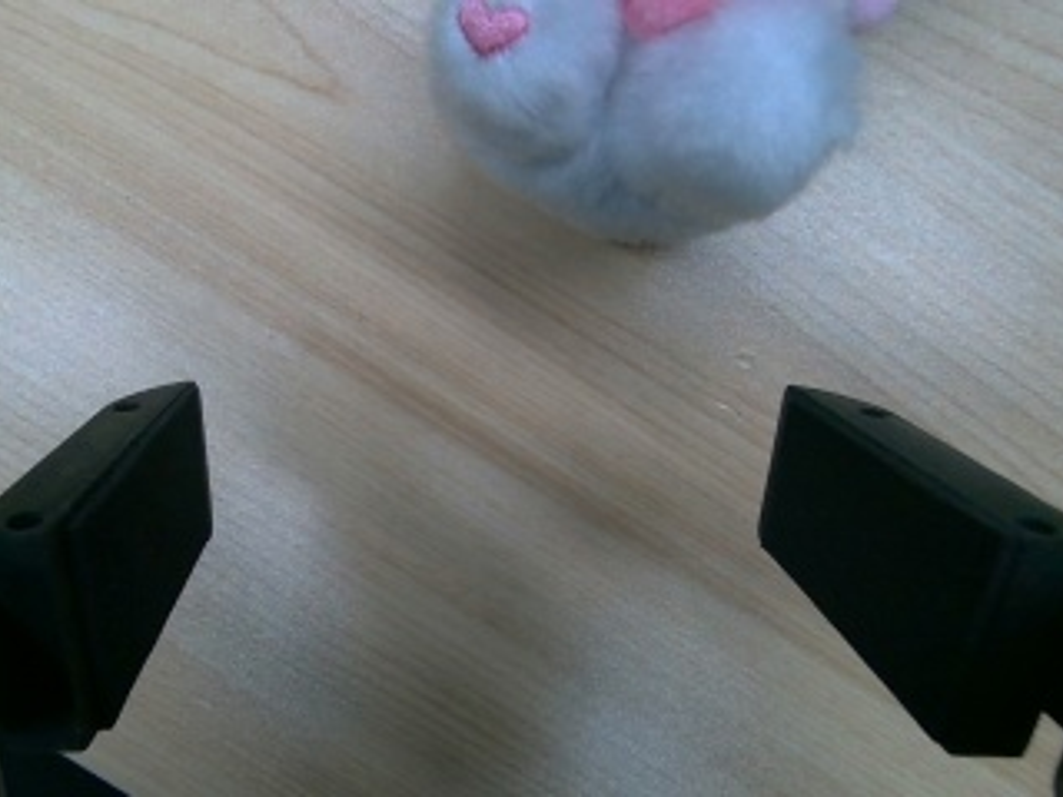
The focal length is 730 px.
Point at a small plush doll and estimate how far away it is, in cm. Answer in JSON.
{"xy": [656, 111], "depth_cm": 8.0}
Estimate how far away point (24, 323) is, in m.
0.133
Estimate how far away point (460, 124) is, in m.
0.089
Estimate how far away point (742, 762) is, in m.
0.132
